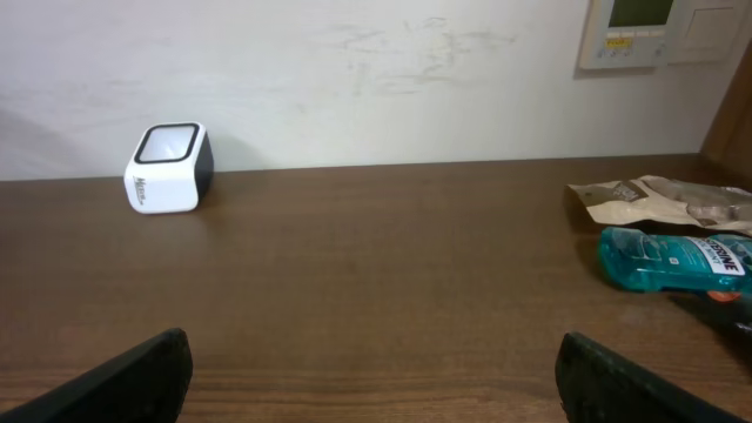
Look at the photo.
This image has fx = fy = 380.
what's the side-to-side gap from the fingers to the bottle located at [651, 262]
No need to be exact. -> right by 0.25 m
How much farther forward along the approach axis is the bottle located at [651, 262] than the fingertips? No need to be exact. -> 0.22 m
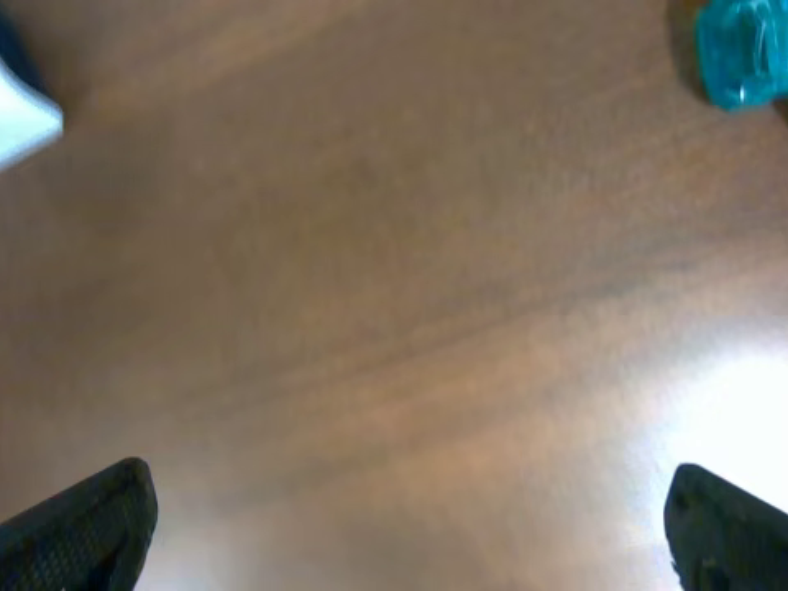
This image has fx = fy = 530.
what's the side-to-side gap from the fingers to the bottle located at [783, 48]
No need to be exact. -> right by 0.24 m
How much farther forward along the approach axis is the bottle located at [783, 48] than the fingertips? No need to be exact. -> 0.31 m
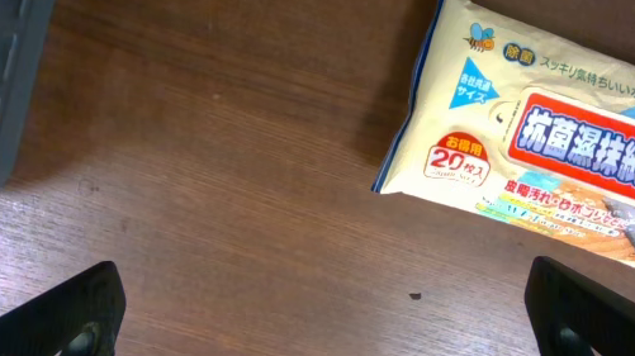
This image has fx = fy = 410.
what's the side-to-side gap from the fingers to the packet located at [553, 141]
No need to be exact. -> right by 0.14 m
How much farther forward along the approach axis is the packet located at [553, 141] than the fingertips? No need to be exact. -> 0.16 m
